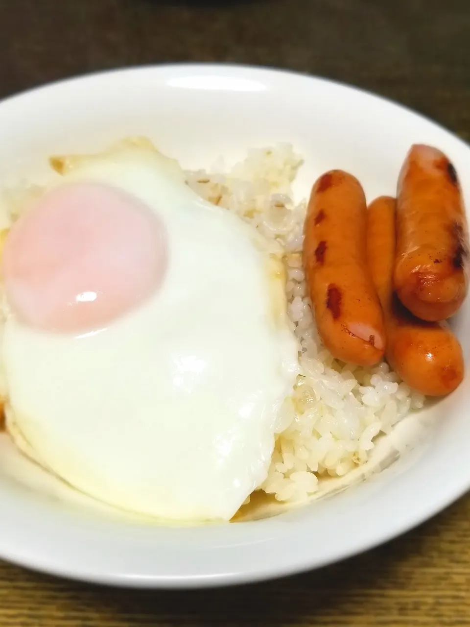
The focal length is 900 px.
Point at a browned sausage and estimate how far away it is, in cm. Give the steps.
Pixel: (407, 331)
Edges: (369, 207), (438, 396)
Size in pixels = sqrt((438 - 369)**2 + (396 - 207)**2) = 201 px
True size ~ 6.8 cm
Depth = focal length * true size / size in pixels = 900 * 6.8 / 201 = 30.4 cm
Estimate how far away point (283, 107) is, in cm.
39.5
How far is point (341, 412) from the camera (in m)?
0.315
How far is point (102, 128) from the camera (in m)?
0.388
